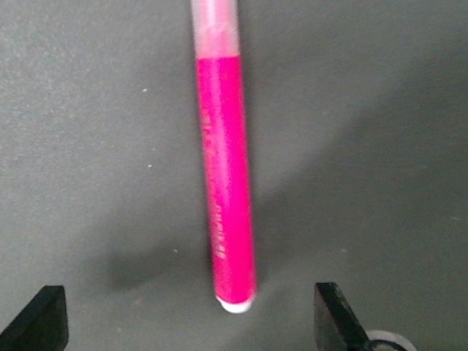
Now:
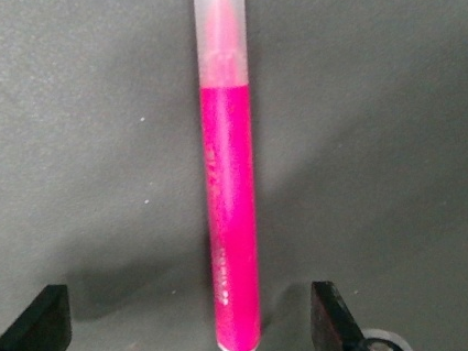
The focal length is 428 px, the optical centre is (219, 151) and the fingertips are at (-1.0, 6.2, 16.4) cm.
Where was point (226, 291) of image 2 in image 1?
[222, 246]
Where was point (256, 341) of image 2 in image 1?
[251, 294]
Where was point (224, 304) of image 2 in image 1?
[221, 257]
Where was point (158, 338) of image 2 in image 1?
[162, 297]
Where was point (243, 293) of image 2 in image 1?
[239, 247]
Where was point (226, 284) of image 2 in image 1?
[222, 239]
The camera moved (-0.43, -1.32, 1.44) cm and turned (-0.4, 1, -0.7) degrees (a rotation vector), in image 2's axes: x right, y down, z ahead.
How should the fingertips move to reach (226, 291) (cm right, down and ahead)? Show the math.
In image 1: (222, 246)
Lens distortion: small
With the camera's turn undone = (222, 246) rotated by (0.4, -1, 0.7) degrees = (213, 243)
Disparity in y = 243 − 291 = -48 px
Pixels from centre = 243 − 151 = 92 px
Depth = (focal length × move down − pixels from centre × move ahead) ÷ disparity = (428 × (-1.32) − 92 × 1.44) ÷ (-48) = (-564.96 − 132.48) ÷ (-48) = -697.44 ÷ (-48) = 14.5 cm
Right of the camera = (x − centre x) × depth ÷ focal length = (226 − 219) × 14.5 ÷ 428 = 0.2 cm
Down from the camera = (y − centre y) × depth ÷ focal length = (291 − 151) × 14.5 ÷ 428 = 4.7 cm
Offset = (right, down, depth) − fingertips = (0.2, 4.7, 14.5) − (-1.0, 6.2, 16.4) = (1.2, -1.5, -1.9) cm
Would closing now pinch that exact spot? maybe
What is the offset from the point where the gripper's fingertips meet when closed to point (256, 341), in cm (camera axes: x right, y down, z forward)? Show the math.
In image 1: (251, 294)
Lens distortion: small
With the camera's turn undone = (251, 294) rotated by (0.4, -1, 0.7) degrees = (242, 291)
Disparity in y = 291 − 341 = -50 px
Pixels from centre = 291 − 151 = 140 px
Depth = (focal length × move down − pixels from centre × move ahead) ÷ disparity = (428 × (-1.32) − 140 × 1.44) ÷ (-50) = (-564.96 − 201.6) ÷ (-50) = -766.56 ÷ (-50) = 15.3 cm
Right of the camera = (x − centre x) × depth ÷ focal length = (256 − 219) × 15.3 ÷ 428 = 1.3 cm
Down from the camera = (y − centre y) × depth ÷ focal length = (341 − 151) × 15.3 ÷ 428 = 6.8 cm
Offset = (right, down, depth) − fingertips = (1.3, 6.8, 15.3) − (-1.0, 6.2, 16.4) = (2.3, 0.6, -1.1) cm
Would closing now pinch that exact spot? maybe
